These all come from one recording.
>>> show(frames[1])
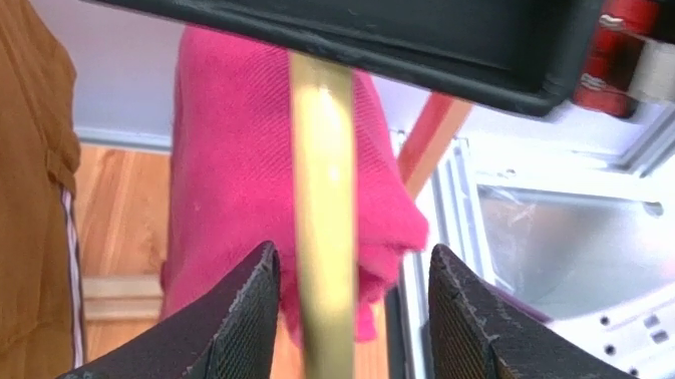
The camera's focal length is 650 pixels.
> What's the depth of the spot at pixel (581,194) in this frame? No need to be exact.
About 71 cm.
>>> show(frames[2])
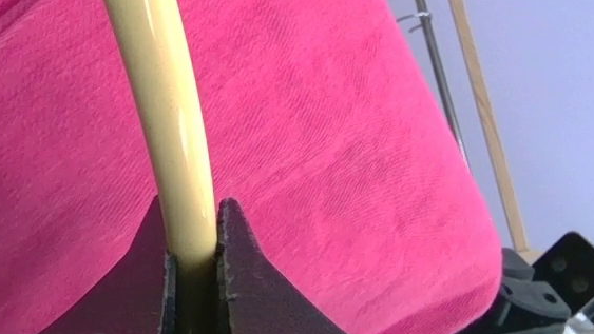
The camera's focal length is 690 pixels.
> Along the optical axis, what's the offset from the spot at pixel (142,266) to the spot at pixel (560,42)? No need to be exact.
About 87 cm.
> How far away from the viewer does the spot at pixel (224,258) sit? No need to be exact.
About 11 cm.
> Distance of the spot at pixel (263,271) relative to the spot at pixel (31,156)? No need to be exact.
About 7 cm.
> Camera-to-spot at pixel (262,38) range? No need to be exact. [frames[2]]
About 17 cm.
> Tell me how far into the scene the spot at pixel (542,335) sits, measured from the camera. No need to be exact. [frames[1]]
About 9 cm.
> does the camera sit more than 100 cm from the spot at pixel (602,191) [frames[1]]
No.
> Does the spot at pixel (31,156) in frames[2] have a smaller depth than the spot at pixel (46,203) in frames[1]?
Yes.
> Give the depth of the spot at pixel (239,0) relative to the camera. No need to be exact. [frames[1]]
About 11 cm.
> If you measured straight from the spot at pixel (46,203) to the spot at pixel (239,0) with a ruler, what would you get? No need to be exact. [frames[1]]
About 27 cm.
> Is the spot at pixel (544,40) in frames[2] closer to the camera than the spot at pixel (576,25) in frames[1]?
No.
